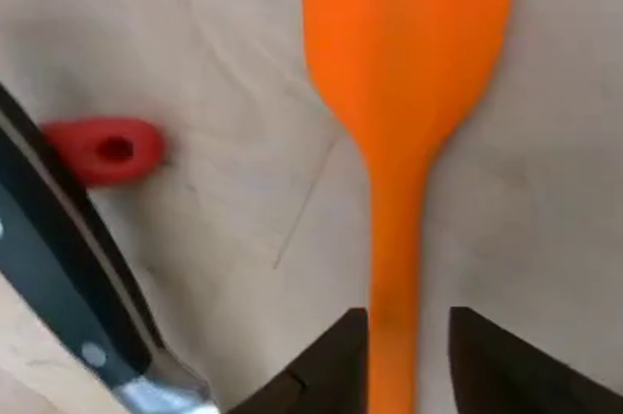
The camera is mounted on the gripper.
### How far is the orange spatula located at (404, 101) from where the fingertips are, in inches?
Looks like 1.9 inches.

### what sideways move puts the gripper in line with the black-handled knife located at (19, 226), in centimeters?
From here, 8.2 centimeters to the left.

